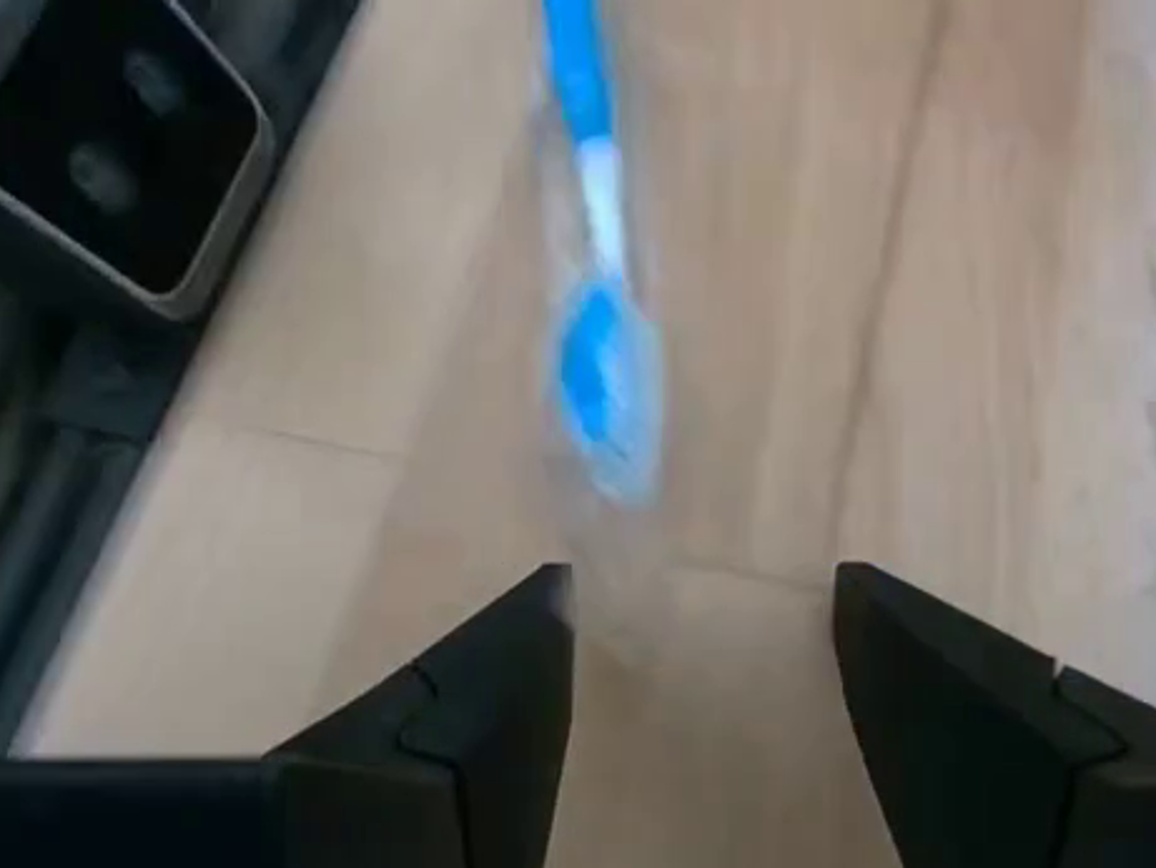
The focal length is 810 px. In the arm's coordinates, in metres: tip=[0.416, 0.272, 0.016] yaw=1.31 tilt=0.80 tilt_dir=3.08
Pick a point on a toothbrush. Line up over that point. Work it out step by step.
Toothbrush: at (608, 339)
Where the gripper would land: (707, 598)
Error right in the picture ≈ -0.013 m
Error up in the picture ≈ 0.039 m
Picture right, in the arm's axes = (cos(yaw), sin(yaw)) = (cos(1.31), sin(1.31)) = (0.258, 0.966)
Picture up, in the arm's axes = (-sin(yaw), cos(yaw)) = (-0.966, 0.258)
Move = error right * picture right + error up * picture up = -0.013 * (0.258, 0.966) + 0.039 * (-0.966, 0.258) = (-0.041, -0.002) m
New position = tip + move = (0.416, 0.272) + (-0.041, -0.002) = (0.375, 0.270) m
Distance to move = sqrt((-0.041)^2 + (-0.002)^2) = 0.041 m
Lined up before moving (within 0.02 m)? 0.041 >= 0.02, so no
